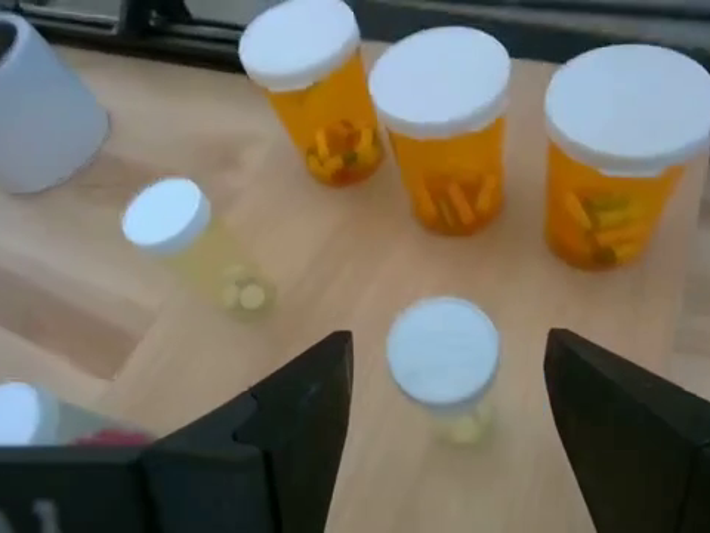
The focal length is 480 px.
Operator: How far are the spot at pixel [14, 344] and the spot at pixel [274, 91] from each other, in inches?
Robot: Around 9 in.
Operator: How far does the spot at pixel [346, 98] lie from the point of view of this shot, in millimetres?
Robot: Around 198 mm.
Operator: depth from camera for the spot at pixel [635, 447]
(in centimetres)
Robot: Around 7 cm.
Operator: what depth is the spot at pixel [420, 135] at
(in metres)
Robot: Around 0.15 m.
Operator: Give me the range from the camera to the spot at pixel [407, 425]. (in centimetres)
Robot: Around 17 cm.
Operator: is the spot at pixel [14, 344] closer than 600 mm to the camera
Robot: Yes.
